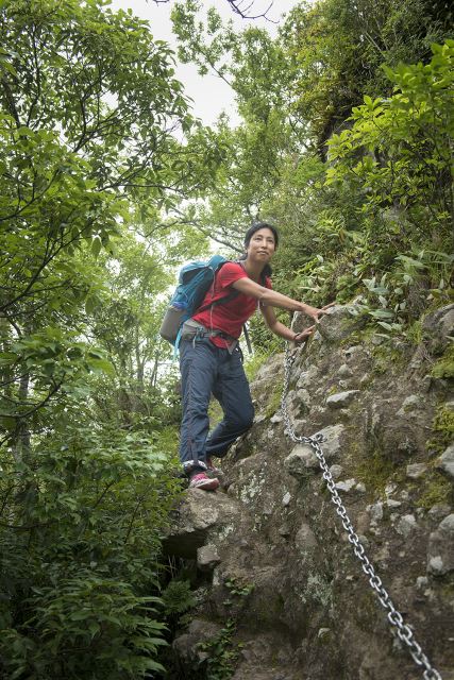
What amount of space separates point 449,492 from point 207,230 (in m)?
15.6

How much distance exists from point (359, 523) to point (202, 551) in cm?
170

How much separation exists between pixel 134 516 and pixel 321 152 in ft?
24.5

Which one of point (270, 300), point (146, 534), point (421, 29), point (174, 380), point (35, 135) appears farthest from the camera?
point (174, 380)

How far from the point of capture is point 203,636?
3.50 meters

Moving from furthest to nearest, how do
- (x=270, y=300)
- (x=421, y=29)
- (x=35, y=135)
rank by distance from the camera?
(x=421, y=29)
(x=270, y=300)
(x=35, y=135)

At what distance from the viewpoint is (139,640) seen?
105 inches

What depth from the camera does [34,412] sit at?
3.05m

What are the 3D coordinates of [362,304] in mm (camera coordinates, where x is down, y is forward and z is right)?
(-363, 4703, 1376)

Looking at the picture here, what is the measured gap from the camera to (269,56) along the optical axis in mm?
13430

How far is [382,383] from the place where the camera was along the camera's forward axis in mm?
3816

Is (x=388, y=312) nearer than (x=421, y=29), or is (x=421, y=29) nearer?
(x=388, y=312)

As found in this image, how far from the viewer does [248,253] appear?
522 centimetres

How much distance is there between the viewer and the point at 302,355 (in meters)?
5.36

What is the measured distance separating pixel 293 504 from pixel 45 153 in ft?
10.5

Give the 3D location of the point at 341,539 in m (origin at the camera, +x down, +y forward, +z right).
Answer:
(1.31, 3.03, 0.75)

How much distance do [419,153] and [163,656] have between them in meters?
4.51

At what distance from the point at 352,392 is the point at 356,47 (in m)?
6.35

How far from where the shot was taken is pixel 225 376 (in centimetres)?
531

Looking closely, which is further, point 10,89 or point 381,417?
point 10,89

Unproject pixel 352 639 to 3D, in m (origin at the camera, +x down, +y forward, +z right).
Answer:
(1.66, 2.56, 0.70)

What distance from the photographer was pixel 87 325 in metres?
6.76

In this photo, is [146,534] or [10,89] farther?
[10,89]
